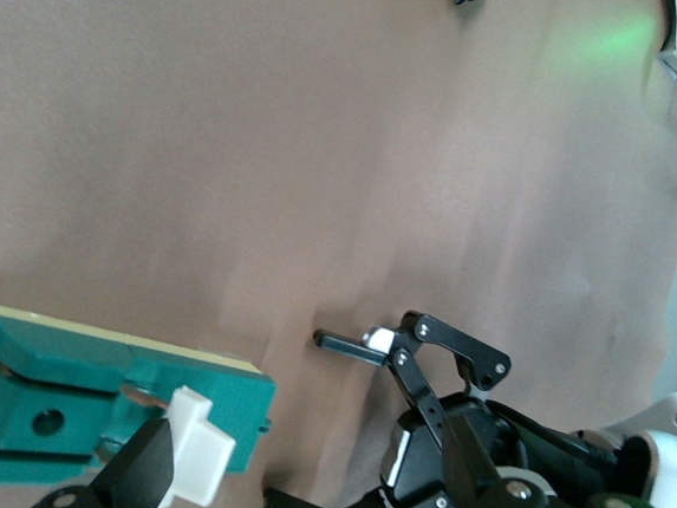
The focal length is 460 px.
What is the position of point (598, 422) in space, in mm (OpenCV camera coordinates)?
(282, 183, 491)

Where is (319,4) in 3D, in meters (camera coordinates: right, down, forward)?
(-0.009, -0.124, 0.227)

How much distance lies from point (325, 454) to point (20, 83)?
23.6 centimetres

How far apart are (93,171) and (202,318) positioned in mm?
79

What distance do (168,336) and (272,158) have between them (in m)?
0.096

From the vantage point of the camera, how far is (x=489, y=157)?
0.321 metres

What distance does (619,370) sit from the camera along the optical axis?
1.651 feet

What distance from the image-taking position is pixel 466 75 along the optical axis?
0.970 ft

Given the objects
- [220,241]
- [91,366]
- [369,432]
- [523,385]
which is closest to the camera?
[91,366]

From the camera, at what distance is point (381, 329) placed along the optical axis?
24.2 centimetres

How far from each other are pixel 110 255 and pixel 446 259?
0.677 feet

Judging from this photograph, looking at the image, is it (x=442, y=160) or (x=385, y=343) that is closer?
(x=385, y=343)

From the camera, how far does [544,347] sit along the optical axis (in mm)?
402

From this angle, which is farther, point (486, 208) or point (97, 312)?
point (486, 208)

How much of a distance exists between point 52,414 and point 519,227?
321 mm

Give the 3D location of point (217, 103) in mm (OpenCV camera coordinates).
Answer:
(-54, -67, 204)

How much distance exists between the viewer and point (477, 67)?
0.302 m

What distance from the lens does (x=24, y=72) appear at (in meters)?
0.162

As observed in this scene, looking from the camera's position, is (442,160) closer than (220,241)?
No

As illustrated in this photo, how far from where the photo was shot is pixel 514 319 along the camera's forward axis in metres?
0.368

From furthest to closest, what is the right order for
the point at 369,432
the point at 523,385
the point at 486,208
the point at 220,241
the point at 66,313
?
the point at 523,385 → the point at 486,208 → the point at 369,432 → the point at 220,241 → the point at 66,313

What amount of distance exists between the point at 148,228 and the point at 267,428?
105 mm

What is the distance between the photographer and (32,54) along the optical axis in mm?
163
